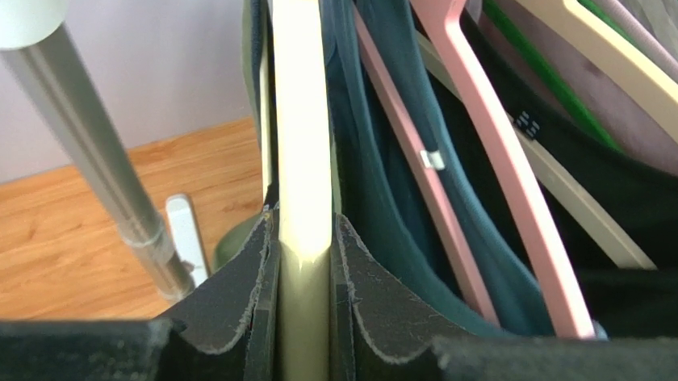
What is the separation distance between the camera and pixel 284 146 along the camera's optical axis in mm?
121

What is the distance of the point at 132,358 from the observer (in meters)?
0.03

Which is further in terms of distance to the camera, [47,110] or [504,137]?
[504,137]

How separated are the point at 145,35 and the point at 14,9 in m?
0.46

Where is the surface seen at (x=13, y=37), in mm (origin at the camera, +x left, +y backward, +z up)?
(86, -131, 40)

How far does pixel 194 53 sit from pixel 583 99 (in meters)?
0.45

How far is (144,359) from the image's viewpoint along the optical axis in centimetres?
3.3

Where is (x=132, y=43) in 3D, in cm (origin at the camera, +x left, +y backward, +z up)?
(22.6, -55.2, 16.1)

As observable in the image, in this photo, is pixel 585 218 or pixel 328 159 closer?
pixel 328 159

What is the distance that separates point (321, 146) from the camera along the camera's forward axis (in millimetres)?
122

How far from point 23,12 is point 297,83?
2.91 inches

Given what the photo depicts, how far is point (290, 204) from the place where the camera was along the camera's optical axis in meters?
0.12

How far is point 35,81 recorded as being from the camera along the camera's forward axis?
0.489ft

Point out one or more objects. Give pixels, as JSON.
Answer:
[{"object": "cream hanger", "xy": [305, 167]}]

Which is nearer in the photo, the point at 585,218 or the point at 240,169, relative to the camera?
the point at 585,218

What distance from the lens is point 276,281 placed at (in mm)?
97

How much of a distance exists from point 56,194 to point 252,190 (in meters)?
0.26

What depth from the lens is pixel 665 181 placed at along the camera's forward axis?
0.25 meters
